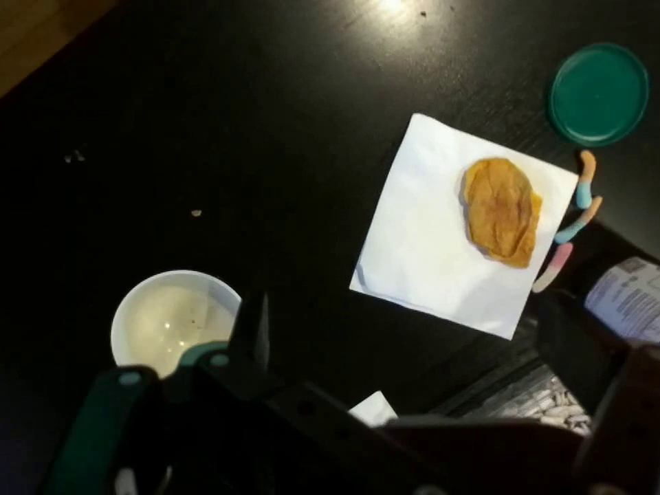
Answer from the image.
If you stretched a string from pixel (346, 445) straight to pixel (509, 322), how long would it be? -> 0.443m
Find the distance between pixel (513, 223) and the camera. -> 0.470m
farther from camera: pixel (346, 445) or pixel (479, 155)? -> pixel (479, 155)
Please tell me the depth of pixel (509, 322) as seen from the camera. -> 0.489m
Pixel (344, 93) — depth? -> 0.445m
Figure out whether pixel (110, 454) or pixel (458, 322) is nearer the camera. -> pixel (110, 454)
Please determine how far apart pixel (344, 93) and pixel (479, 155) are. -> 0.135m
